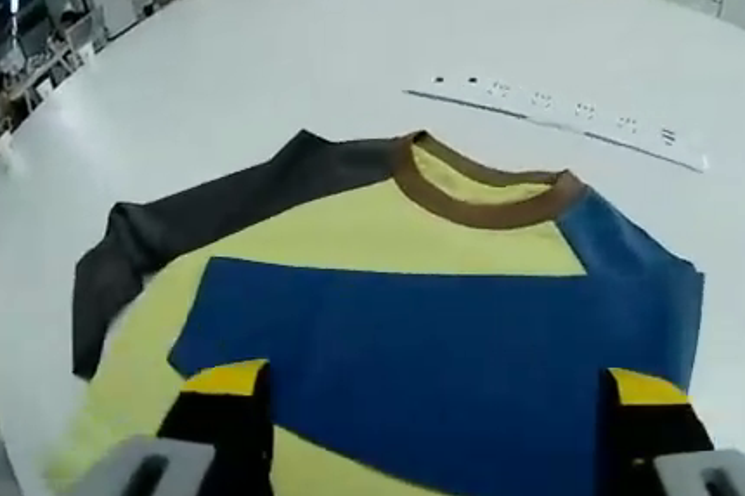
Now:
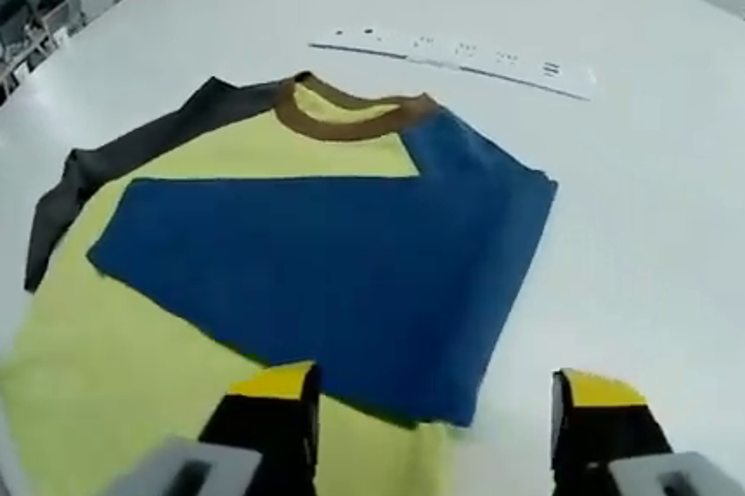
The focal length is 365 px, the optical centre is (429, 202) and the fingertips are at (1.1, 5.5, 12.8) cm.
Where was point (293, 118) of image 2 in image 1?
[421, 192]
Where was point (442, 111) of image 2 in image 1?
[589, 192]
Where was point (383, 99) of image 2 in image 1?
[524, 175]
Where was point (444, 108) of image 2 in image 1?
[589, 187]
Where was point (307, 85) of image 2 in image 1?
[428, 149]
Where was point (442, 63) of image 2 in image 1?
[563, 126]
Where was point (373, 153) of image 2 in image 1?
[528, 244]
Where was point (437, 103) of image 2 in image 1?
[581, 181]
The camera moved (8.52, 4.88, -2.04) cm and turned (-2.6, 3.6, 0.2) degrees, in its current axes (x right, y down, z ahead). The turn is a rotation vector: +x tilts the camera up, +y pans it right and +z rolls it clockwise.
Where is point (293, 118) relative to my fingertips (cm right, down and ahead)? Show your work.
In image 1: (421, 192)
Lens distortion: too large to triangulate
Depth: about 26.6 cm
Right of the camera: about -10.6 cm
Down from the camera: about -6.5 cm
From the fingertips = (right, down, depth) - fingertips = (-10.6, -6.5, 26.6) - (1.1, 5.5, 12.8) = (-11.7, -12.0, 13.8) cm
Is that point where the fingertips would close? no
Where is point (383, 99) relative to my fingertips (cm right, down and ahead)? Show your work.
In image 1: (524, 175)
Lens distortion: small
With the camera's turn undone = (524, 175) rotated by (2.6, -3.6, -0.2) degrees = (500, 158)
Shift in x = 500 - 383 = 117 px
Pixels from centre = 500 - 429 = 71 px
Depth = (focal length * move right - pixels from centre * move ahead) / shift = (365 * 8.52 - 71 * (-2.04)) / 117 = (3109.8 - (-144.84)) / 117 = 3254.64 / 117 = 27.8 cm
Right of the camera: about -3.6 cm
Down from the camera: about -8.1 cm
From the fingertips = (right, down, depth) - fingertips = (-3.6, -8.1, 27.8) - (1.1, 5.5, 12.8) = (-4.7, -13.6, 15.0) cm
Is that point where the fingertips would close? no
